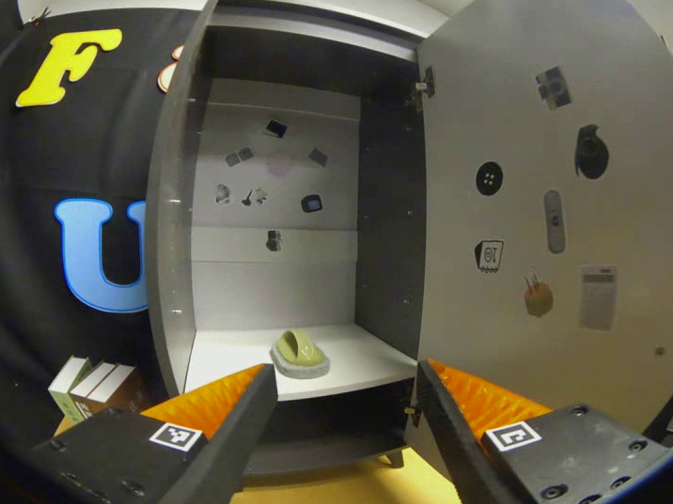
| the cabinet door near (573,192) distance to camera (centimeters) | 20.8 |
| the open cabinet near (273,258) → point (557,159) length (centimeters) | 54.9 |
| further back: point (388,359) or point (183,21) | point (183,21) |
